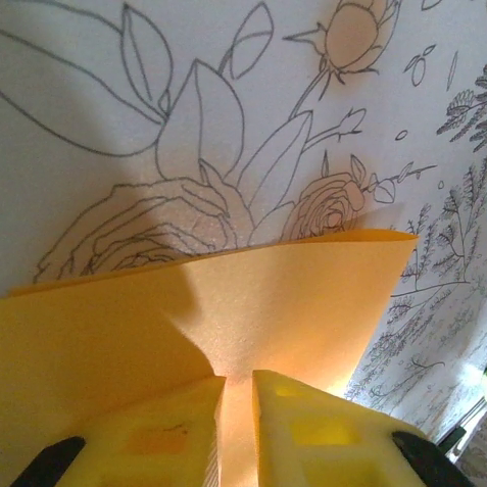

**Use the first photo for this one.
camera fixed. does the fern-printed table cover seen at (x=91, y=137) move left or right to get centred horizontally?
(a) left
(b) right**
b

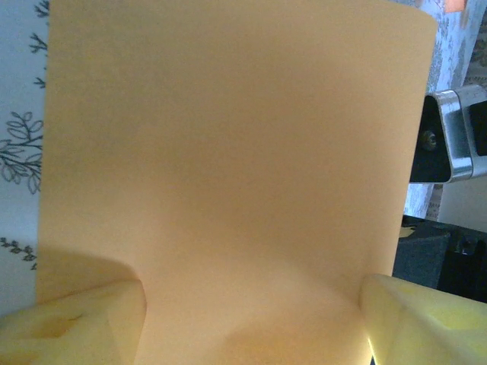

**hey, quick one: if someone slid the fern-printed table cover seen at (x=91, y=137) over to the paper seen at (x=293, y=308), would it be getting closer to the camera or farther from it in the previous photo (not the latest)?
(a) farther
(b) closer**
a

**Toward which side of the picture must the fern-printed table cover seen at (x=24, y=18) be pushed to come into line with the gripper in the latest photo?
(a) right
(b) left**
a

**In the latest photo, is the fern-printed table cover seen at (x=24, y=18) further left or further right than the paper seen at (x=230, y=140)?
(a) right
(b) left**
b

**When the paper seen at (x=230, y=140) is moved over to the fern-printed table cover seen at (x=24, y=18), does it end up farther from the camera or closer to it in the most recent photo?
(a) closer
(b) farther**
a

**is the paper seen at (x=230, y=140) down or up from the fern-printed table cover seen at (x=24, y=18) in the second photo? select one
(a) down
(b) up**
a

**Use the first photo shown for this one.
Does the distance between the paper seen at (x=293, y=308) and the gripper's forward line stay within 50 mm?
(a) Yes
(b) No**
a

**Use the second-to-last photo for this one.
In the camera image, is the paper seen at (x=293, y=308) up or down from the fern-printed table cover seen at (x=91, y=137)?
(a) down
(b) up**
a

